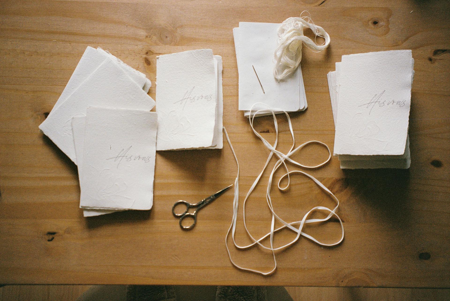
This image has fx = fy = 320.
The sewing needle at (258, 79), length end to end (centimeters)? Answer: ~5.3 centimeters.
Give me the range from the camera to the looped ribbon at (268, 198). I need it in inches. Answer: ~20.3 inches.
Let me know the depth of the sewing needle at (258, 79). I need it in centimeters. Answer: ~54.7 centimeters.
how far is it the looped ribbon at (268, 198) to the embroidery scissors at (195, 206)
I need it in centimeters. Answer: ~11.7 centimeters.
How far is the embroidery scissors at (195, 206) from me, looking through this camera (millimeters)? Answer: ~509 millimeters.
